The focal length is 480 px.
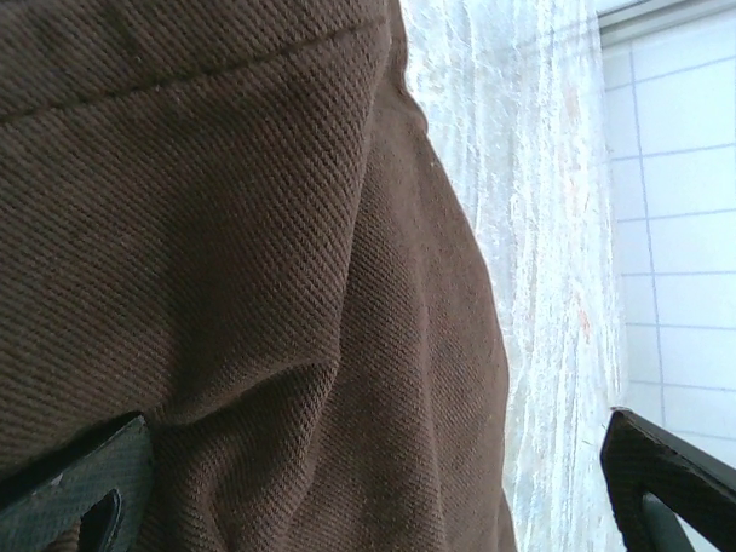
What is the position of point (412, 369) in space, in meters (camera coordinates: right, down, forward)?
(0.011, 0.022, 0.114)

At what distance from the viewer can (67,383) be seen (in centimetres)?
7.4

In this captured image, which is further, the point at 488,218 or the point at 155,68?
the point at 488,218

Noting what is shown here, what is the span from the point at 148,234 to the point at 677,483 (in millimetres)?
94

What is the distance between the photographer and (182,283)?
8.5cm

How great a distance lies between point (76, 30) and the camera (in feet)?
0.235

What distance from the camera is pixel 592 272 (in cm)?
43.7

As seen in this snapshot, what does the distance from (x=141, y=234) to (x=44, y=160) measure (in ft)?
0.057

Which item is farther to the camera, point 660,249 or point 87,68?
point 660,249

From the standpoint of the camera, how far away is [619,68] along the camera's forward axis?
0.562m

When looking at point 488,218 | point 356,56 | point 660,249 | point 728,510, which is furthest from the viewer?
point 660,249

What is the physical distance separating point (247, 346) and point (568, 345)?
0.333 meters

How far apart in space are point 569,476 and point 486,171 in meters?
0.249

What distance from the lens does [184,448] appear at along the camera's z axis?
91mm

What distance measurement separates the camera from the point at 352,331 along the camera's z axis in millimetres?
109

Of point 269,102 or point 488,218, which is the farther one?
point 488,218

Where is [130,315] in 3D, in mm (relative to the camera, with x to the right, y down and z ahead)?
(-41, 7, 80)

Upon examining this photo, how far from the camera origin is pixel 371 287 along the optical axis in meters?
0.111

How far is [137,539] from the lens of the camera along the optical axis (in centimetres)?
8.9

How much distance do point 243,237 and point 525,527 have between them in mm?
279

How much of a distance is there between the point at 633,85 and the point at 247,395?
62.7 cm

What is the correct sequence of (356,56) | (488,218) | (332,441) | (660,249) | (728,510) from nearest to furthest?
(728,510)
(356,56)
(332,441)
(488,218)
(660,249)

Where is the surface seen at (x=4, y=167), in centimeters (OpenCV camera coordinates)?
(-5.3, -1.6, 6.9)
